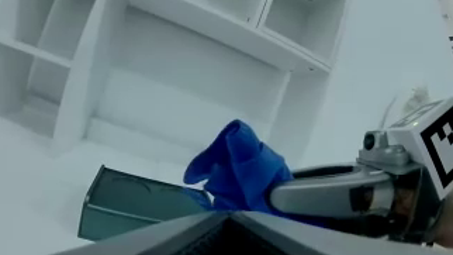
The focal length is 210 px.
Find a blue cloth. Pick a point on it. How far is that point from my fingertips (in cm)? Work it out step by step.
Where the fingertips would meet: at (239, 203), depth ≈ 11.0 cm
Blue cloth: at (239, 168), depth ≈ 16.5 cm
Ahead = object depth - fingertip depth = 16.5 - 11.0 = 5.5 cm
Right of the fingertips ≈ 0.4 cm
Down from the fingertips ≈ -0.4 cm
Straight-line distance = √(ahead² + right² + down²) = √(5.5² + 0.4² + (-0.4)²) = 5.5 cm
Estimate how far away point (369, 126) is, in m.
1.05
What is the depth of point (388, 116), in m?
1.07
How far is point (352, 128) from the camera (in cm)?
101.5
